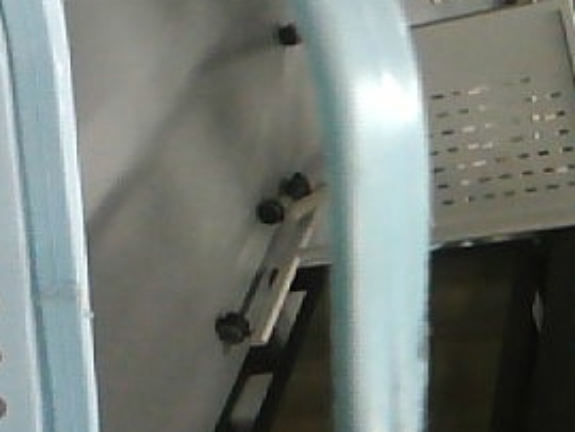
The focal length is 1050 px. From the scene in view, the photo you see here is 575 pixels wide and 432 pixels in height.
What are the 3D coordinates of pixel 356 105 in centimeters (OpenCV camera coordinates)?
(0.6, -0.9, 8.8)

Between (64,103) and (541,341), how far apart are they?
5.146 ft

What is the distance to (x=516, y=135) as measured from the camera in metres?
1.913

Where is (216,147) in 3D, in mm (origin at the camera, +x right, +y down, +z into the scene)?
(-140, -133, 2096)

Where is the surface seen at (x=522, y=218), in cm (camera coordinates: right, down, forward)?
(45.4, 0.3, 201.1)

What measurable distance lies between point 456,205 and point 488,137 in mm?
169

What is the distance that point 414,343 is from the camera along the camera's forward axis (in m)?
0.094

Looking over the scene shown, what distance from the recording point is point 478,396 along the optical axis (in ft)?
5.840

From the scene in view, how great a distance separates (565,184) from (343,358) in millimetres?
1918

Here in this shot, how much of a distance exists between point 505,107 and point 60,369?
1.654 meters

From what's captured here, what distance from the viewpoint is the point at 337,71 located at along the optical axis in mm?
88

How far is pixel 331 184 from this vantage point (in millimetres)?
89

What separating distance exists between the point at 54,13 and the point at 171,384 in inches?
61.56

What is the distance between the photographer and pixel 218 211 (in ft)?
6.782

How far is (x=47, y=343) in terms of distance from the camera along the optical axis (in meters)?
0.315

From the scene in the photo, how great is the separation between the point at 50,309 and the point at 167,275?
1.555 m

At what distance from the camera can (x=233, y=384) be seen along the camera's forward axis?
201.6cm

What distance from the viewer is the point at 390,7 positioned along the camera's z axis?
92 millimetres
